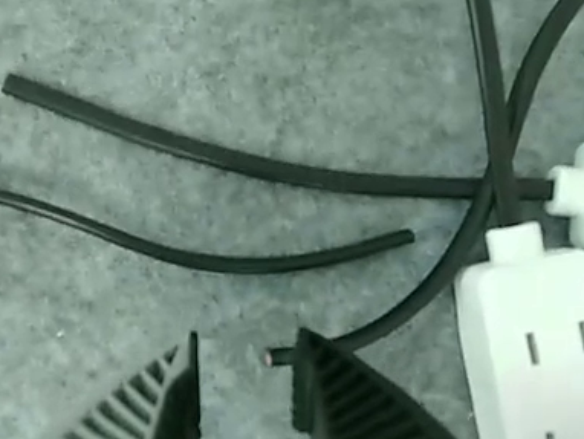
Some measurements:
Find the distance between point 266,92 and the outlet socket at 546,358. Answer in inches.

3.5

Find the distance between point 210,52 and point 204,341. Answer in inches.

2.8

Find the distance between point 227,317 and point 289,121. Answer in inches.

2.0

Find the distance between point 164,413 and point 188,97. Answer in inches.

3.6

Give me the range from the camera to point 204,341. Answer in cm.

16.5

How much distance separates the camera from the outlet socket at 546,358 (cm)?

14.9

